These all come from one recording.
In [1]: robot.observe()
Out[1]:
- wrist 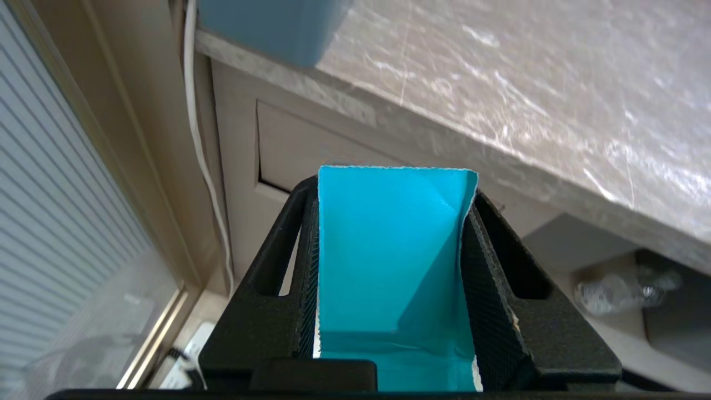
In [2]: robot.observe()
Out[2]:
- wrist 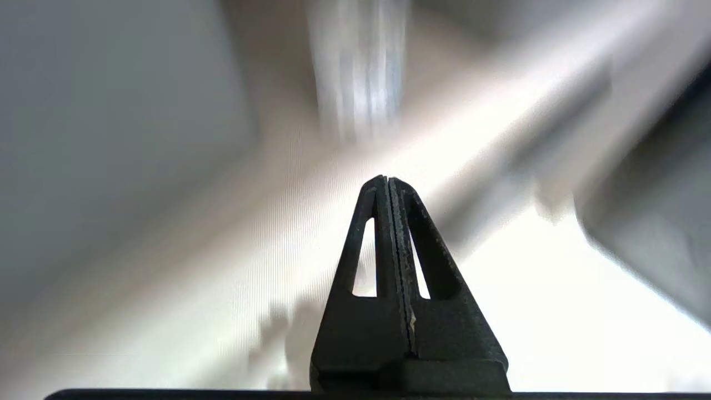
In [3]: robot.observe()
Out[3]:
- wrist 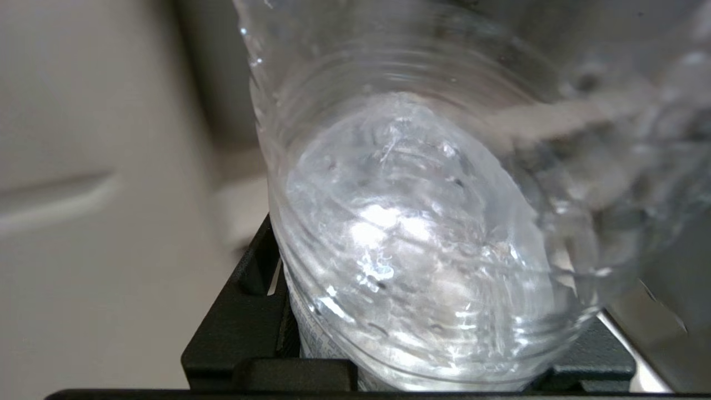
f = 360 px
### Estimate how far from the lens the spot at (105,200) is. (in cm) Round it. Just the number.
22

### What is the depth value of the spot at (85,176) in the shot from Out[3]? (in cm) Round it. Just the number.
21

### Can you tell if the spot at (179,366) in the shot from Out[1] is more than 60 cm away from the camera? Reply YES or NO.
YES

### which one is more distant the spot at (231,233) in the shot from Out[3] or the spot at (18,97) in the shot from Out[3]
spot at (231,233) in the shot from Out[3]

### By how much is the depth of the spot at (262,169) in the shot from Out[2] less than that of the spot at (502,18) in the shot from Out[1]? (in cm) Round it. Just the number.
7

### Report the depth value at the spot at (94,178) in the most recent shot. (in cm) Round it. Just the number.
21

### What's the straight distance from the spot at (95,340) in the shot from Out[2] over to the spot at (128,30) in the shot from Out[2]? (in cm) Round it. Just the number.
19

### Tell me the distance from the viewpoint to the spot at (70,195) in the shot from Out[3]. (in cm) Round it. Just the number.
21

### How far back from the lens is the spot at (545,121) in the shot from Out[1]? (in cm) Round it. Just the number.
30

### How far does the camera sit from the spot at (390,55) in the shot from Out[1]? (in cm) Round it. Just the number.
29

